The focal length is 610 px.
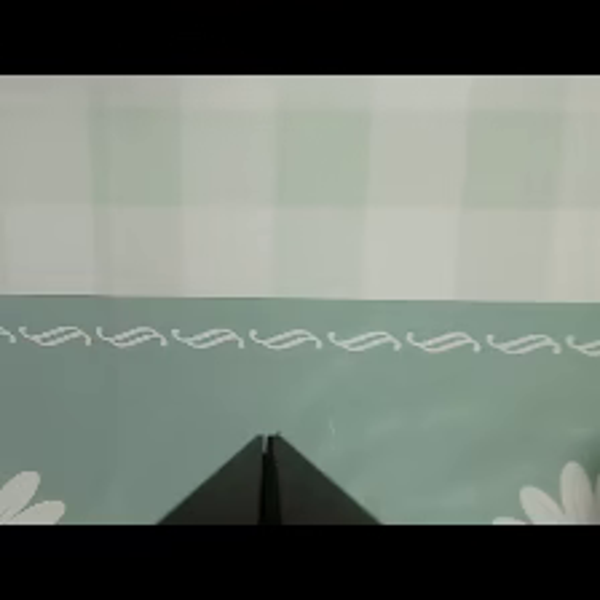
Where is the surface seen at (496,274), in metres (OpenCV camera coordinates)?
(0.109, -0.027, 0.283)

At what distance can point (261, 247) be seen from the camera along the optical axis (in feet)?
0.935

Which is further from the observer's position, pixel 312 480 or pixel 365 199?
pixel 365 199

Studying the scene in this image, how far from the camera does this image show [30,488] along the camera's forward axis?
313 millimetres

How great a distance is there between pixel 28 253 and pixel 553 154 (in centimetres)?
24.2

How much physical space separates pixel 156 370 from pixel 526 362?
17.7 cm

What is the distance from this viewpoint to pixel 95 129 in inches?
10.84

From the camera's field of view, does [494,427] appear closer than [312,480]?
No

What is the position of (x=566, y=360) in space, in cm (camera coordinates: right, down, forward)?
(14.4, 1.3, 28.9)

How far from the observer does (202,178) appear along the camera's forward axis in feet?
0.915

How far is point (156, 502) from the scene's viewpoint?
0.312 meters

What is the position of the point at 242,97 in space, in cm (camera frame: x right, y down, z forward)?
(-0.8, -10.3, 27.0)

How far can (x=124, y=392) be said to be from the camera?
0.302 m

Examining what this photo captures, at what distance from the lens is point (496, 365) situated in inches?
11.48

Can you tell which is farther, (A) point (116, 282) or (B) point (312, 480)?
(A) point (116, 282)

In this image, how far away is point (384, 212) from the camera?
279mm

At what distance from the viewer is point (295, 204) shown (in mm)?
280

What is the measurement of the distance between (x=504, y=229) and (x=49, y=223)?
0.686 feet

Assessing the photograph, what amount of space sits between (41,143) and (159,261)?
0.242ft

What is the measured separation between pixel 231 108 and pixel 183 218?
5.3cm

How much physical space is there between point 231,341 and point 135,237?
6.7 centimetres
